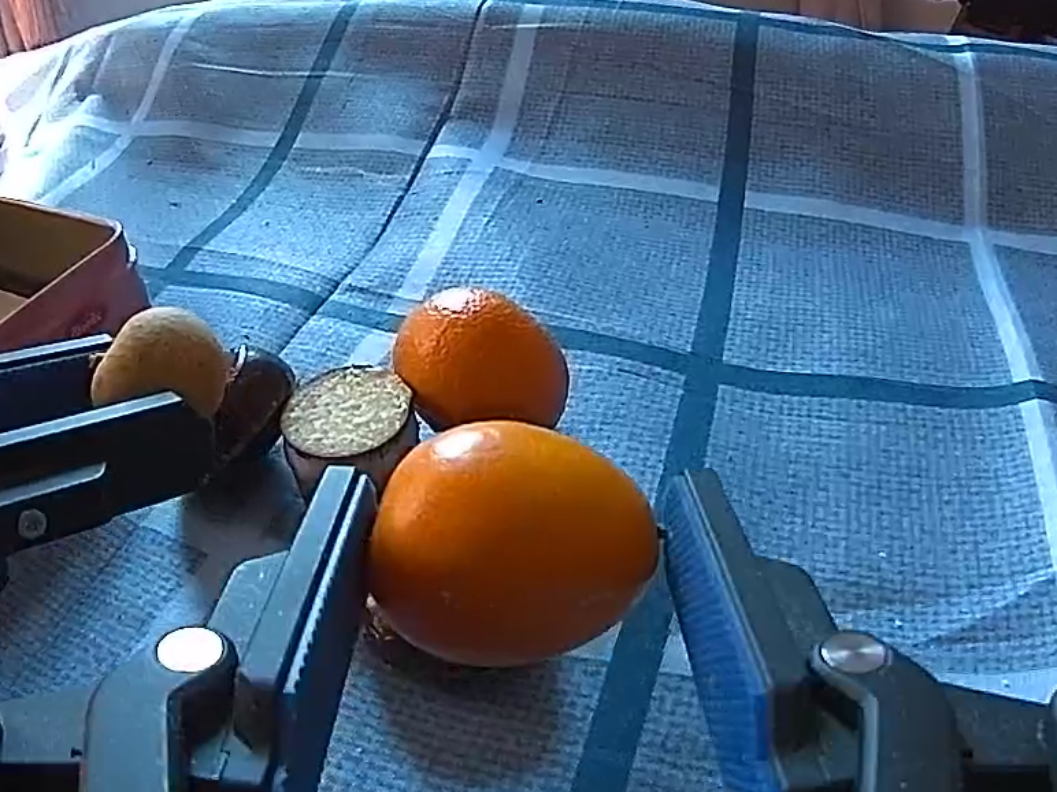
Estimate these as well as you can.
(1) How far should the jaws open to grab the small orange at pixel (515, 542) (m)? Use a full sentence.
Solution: Measured across, the small orange at pixel (515, 542) comes to 0.039 meters.
